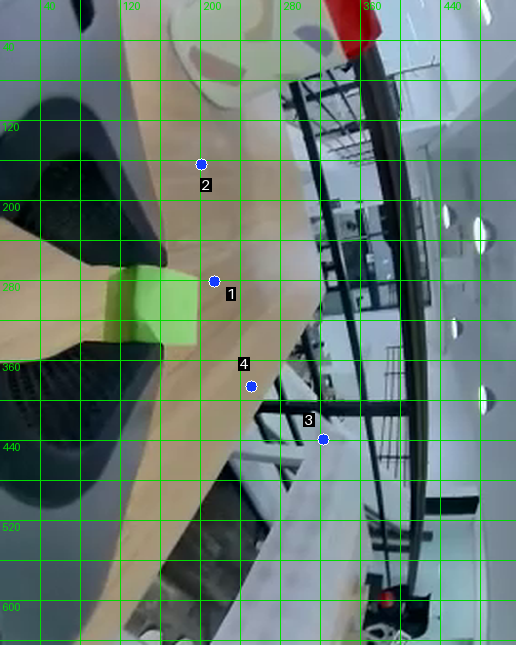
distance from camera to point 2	32 cm
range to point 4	39 cm
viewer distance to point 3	88 cm
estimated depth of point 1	34 cm
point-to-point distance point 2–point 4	30 cm
